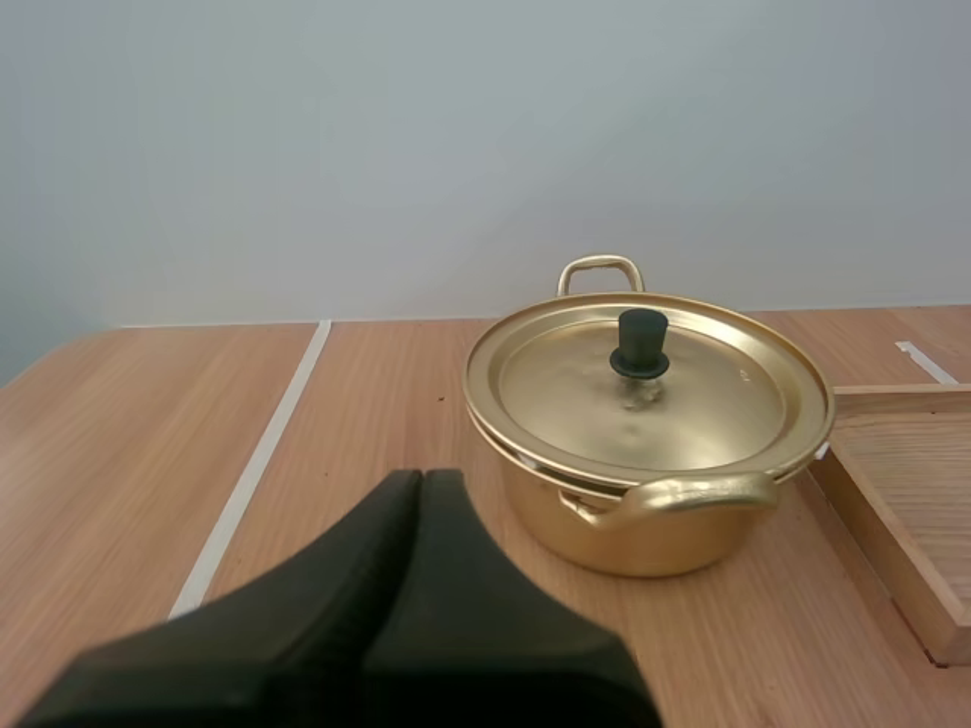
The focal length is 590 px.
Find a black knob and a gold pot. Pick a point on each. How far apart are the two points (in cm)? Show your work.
Black knob: at (639, 357), depth ≈ 27.9 cm
Gold pot: at (648, 417), depth ≈ 25.9 cm
Difference across the image ≈ 2.7 cm
Depth difference = 27.9 - 25.9 = 2.0 cm
Distance = √(difference across the image² + depth difference²) = √(2.7² + 2.0²) = 3.4 cm
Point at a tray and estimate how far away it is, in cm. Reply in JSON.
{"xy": [895, 469], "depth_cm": 31.3}
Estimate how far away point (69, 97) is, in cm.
40.9
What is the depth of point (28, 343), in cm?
51.4
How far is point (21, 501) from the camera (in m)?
0.32
